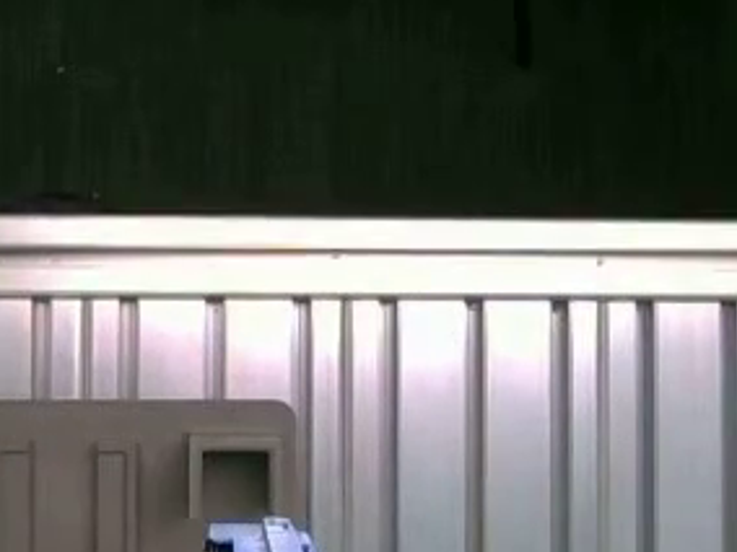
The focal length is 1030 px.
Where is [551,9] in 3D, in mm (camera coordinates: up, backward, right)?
(338, -1363, 227)

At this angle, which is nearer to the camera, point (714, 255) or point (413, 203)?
point (714, 255)

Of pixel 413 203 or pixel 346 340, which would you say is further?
pixel 413 203

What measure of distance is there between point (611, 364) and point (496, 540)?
0.097 m

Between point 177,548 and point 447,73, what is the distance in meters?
0.983

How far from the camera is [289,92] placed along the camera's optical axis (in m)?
1.305

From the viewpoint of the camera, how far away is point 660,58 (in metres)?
1.381

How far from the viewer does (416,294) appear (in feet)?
1.579

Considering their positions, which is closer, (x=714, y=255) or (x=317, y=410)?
(x=317, y=410)

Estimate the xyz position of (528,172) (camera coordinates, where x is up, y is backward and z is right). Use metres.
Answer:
(0.130, -1.343, 0.197)

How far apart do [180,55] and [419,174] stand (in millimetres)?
336

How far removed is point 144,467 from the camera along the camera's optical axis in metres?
0.446

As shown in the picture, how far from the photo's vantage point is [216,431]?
1.484ft

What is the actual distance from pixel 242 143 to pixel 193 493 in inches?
35.57

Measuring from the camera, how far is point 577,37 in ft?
4.480

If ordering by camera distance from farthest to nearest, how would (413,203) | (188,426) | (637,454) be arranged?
(413,203) > (637,454) > (188,426)

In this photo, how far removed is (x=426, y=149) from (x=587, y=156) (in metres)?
0.205

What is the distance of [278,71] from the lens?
1.304 meters

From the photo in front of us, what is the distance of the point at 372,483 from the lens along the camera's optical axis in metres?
0.471

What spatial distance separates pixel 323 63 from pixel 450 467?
914 mm

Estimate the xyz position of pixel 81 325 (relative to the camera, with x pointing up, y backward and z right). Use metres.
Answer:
(-0.022, -0.456, -0.131)

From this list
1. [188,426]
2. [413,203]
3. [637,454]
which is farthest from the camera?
[413,203]

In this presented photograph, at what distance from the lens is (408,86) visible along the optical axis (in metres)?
1.327
